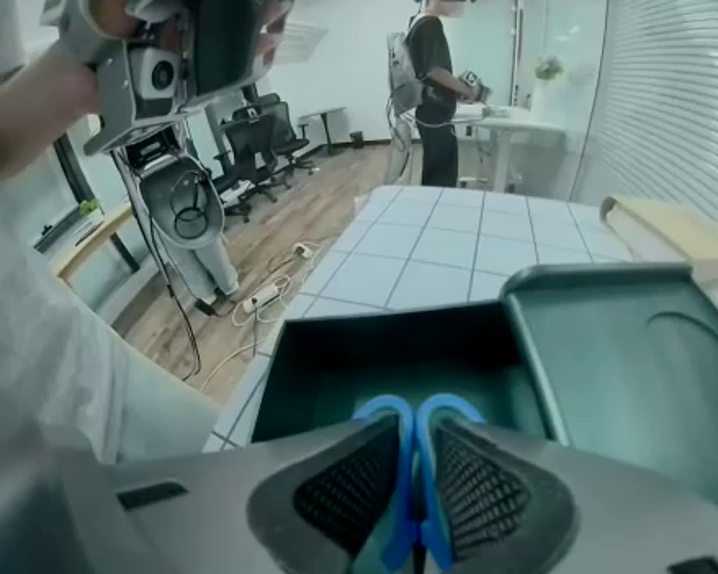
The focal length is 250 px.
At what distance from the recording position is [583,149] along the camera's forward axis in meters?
0.710

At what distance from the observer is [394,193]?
0.399 meters

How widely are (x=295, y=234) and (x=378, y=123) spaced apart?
124.23 inches

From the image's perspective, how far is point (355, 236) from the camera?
1.035 feet

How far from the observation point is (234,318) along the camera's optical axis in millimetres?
1501

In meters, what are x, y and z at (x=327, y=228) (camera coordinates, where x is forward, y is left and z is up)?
(2.072, 0.266, 0.488)

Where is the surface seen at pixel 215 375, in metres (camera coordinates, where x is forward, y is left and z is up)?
(1.228, 0.773, -0.448)

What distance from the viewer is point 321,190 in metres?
2.761

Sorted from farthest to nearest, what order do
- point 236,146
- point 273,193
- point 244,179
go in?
point 273,193, point 244,179, point 236,146

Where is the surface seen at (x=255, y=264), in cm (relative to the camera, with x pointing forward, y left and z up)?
(188.0, 78.3, 17.3)

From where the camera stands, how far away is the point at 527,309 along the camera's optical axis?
9.8 centimetres

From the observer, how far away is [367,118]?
12.950ft

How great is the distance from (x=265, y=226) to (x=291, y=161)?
1625mm

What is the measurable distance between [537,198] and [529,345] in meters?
0.358

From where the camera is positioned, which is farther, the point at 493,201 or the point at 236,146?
the point at 236,146

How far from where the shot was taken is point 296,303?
0.247 m

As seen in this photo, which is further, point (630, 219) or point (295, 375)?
point (630, 219)

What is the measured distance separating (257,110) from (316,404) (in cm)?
284.9

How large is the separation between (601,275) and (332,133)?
5106 mm

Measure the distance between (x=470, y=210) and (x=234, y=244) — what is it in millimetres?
2298

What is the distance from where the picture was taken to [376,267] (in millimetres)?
261

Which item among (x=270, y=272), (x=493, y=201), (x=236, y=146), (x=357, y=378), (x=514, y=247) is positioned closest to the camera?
(x=357, y=378)

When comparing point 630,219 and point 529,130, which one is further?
point 529,130
